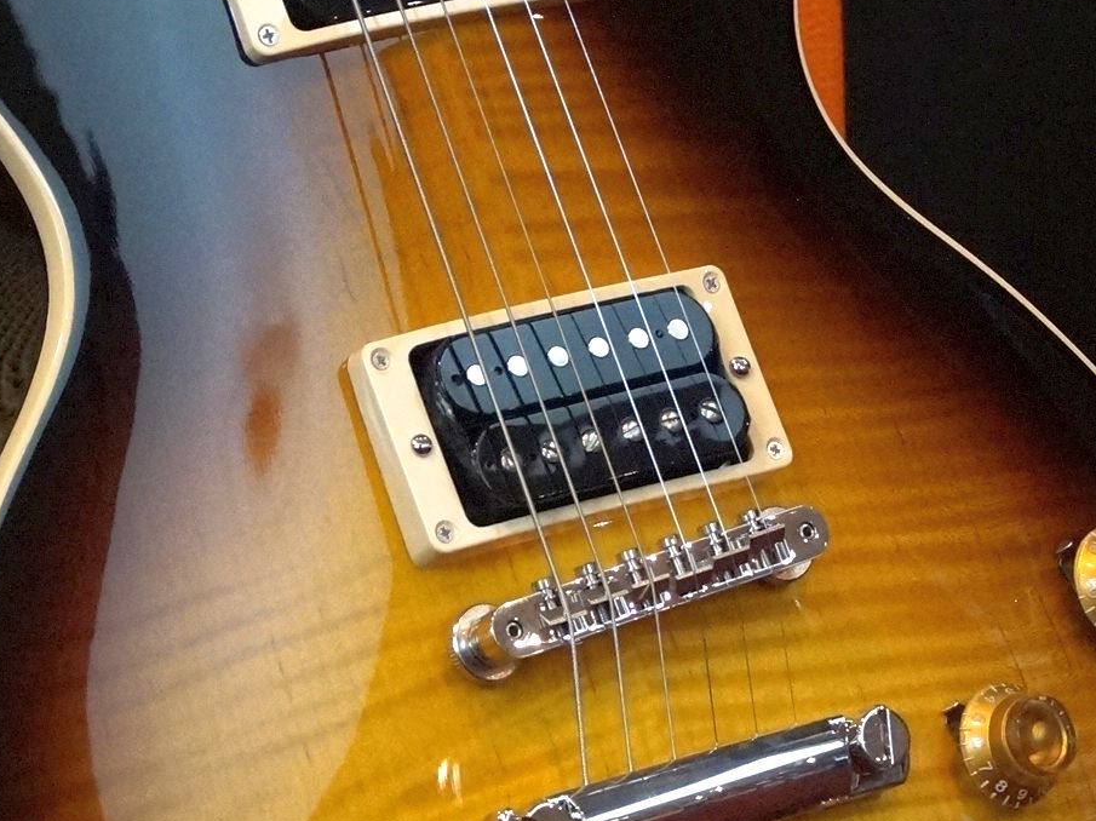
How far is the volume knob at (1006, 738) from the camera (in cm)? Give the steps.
Endpoints: (956, 741), (1077, 741)
Physical size: about 2.4 cm
Apparent size = 1077 - 956 = 121 px
Focal length: about 5530 px
Distance from the camera = focal length * physical size / apparent size = 5530 * 2.4 / 121 = 109.7 cm
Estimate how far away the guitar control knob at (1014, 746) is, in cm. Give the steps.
Endpoints: (951, 728), (1075, 728)
Physical size: about 2.5 cm
Apparent size = 1075 - 951 = 124 px
Distance from the camera = focal length * physical size / apparent size = 5530 * 2.5 / 124 = 111.5 cm
